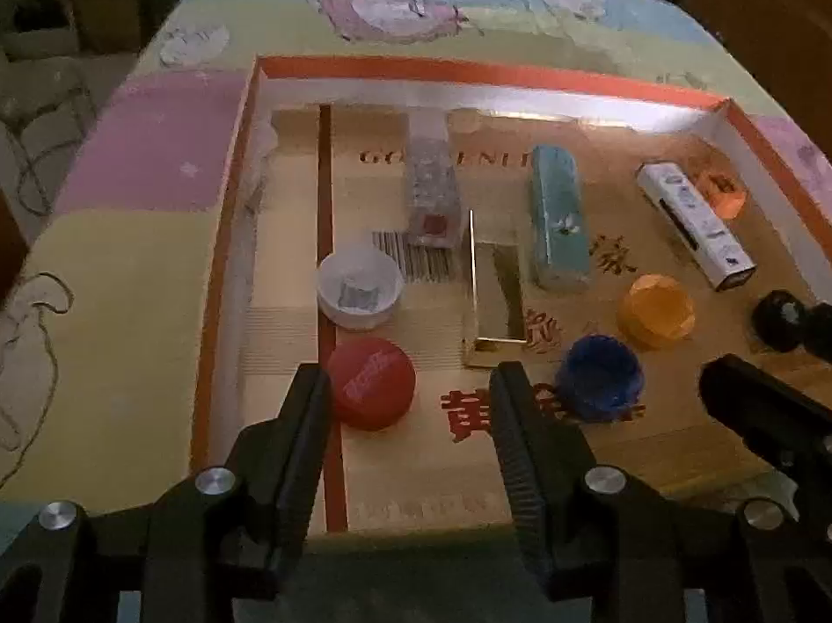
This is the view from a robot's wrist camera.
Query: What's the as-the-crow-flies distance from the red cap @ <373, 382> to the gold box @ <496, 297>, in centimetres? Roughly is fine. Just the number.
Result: 5
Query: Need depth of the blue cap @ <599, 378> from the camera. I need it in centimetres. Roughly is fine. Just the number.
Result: 18
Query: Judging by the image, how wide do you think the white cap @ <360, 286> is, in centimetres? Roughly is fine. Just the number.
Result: 3
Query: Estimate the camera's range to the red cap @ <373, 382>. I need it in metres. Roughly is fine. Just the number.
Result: 0.17
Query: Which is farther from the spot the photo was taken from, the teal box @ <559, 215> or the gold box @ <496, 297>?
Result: teal box
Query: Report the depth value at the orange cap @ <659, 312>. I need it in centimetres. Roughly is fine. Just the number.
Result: 20
